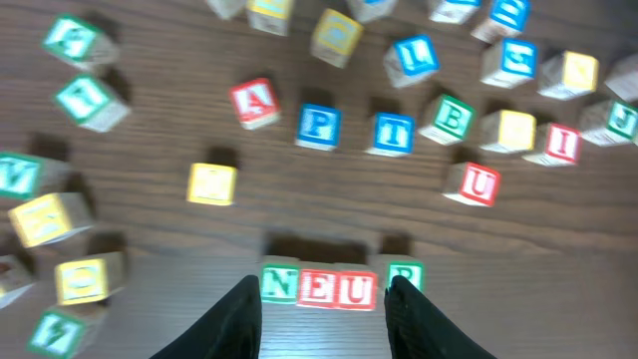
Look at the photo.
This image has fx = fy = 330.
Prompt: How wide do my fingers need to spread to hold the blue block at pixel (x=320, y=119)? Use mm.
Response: Roughly 32 millimeters

